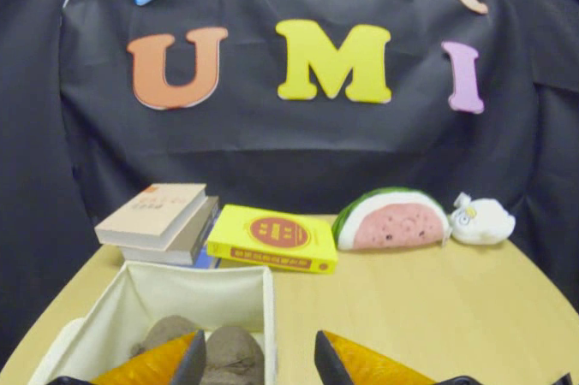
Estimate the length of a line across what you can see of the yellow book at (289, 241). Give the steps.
Actual size ~ 25.7 cm
Opposite edges: (213, 229), (334, 248)
Size in the image = sqrt((334 - 213)**2 + (248 - 229)**2) = 122 px
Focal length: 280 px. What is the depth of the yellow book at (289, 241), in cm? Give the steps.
Depth = focal length * actual size / size in the image = 280 * 25.7 / 122 = 59.0 cm
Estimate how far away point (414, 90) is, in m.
0.72
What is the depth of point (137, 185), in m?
0.89
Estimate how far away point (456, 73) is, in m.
0.66
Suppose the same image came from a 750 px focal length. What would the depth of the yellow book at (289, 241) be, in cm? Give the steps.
Depth = focal length * actual size / size in the image = 750 * 25.7 / 122 = 158.0 cm
